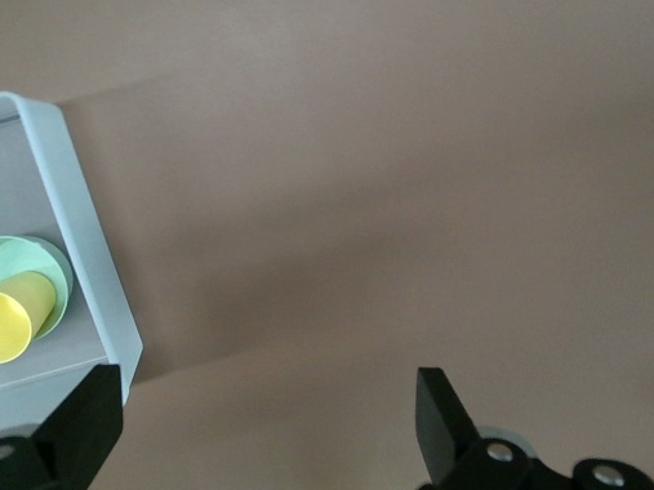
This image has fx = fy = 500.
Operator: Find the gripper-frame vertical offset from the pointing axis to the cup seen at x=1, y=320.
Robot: 3.9 inches down
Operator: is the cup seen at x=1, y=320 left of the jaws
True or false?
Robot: True
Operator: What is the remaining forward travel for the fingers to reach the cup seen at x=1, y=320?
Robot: 12.5 inches
